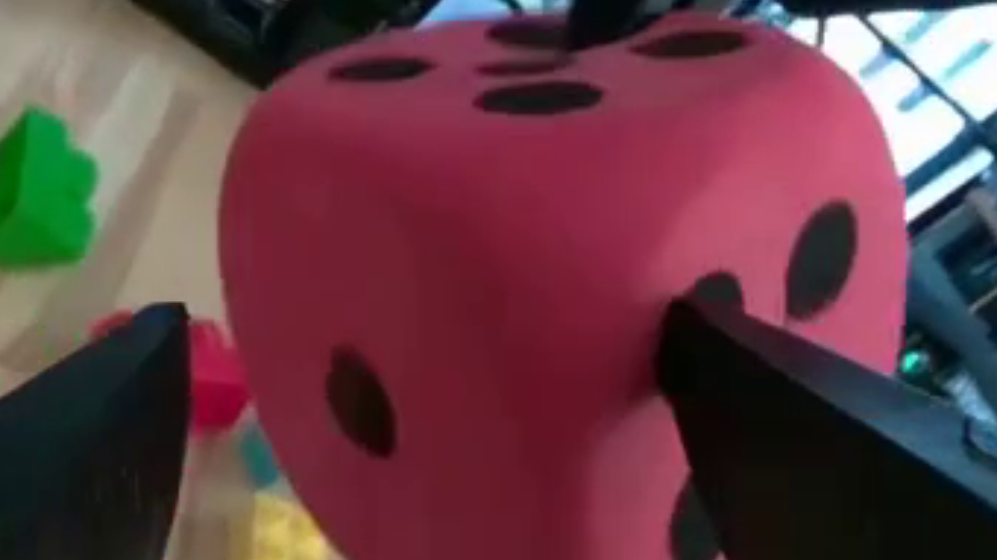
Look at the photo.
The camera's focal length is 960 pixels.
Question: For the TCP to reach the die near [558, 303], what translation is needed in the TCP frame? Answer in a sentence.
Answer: 0.4 in right, 0.2 in up and 0.0 in forward to get there.

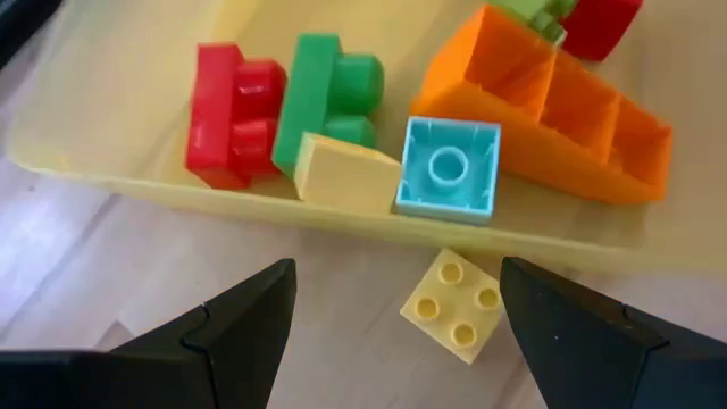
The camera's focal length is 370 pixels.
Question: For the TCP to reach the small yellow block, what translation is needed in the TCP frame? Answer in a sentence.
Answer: 0.9 in right, 1.0 in down and 0.8 in forward to get there.

